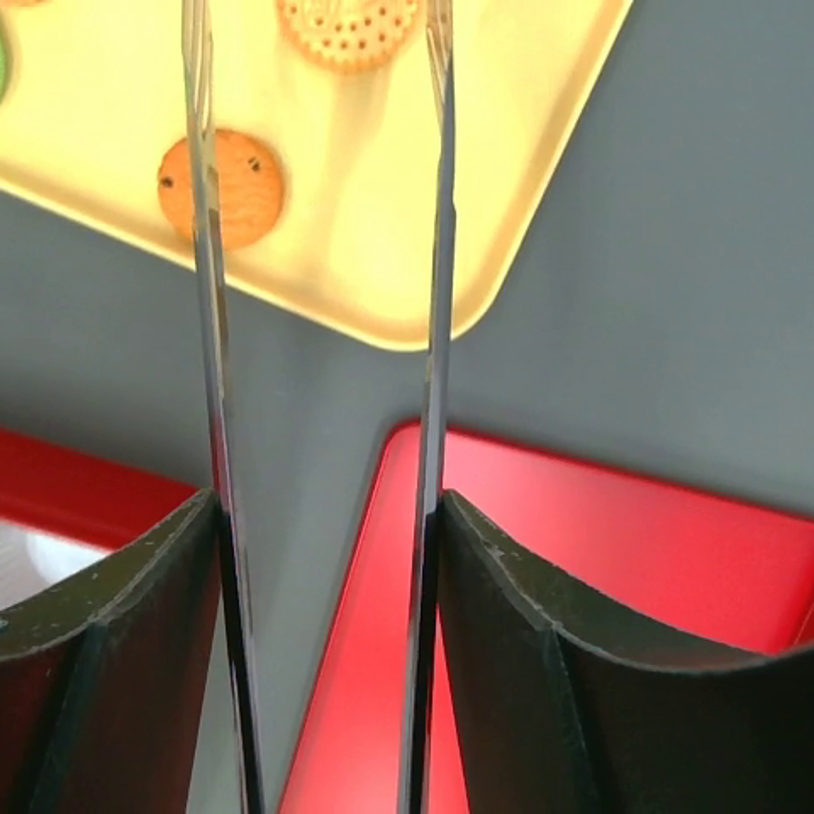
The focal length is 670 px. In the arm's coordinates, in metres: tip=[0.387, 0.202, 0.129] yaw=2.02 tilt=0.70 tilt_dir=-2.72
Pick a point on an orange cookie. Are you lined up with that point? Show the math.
Orange cookie: at (346, 34)
Where the gripper would land if it went straight down: (326, 416)
Error right in the picture ~ 0.006 m
Error up in the picture ~ 0.132 m
Picture right, in the arm's axes = (cos(yaw), sin(yaw)) = (cos(2.02), sin(2.02)) = (-0.434, 0.901)
Picture up, in the arm's axes = (-sin(yaw), cos(yaw)) = (-0.901, -0.434)
Move = error right * picture right + error up * picture up = 0.006 * (-0.434, 0.901) + 0.132 * (-0.901, -0.434) = (-0.122, -0.052) m
Goal = tip + move = (0.387, 0.202) + (-0.122, -0.052) = (0.265, 0.150) m
Length of the move = sqrt((-0.122)**2 + (-0.052)**2) = 0.133 m
Lined up (within 0.02 m)? 0.133 >= 0.02, so no
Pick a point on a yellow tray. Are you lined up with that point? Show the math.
Yellow tray: at (85, 122)
Where the gripper would land if it went straight down: (326, 416)
Error right in the picture ~ -0.084 m
Error up in the picture ~ 0.105 m
Picture right, in the arm's axes = (cos(yaw), sin(yaw)) = (cos(2.02), sin(2.02)) = (-0.434, 0.901)
Picture up, in the arm's axes = (-sin(yaw), cos(yaw)) = (-0.901, -0.434)
Move = error right * picture right + error up * picture up = -0.084 * (-0.434, 0.901) + 0.105 * (-0.901, -0.434) = (-0.058, -0.121) m
Goal = tip + move = (0.387, 0.202) + (-0.058, -0.121) = (0.329, 0.081) m
Length of the move = sqrt((-0.058)**2 + (-0.121)**2) = 0.134 m
Lined up (within 0.02 m)? 0.134 >= 0.02, so no
